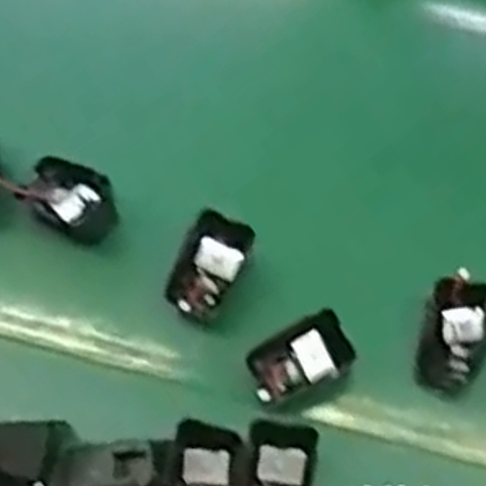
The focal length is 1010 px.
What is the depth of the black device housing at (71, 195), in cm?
69.7
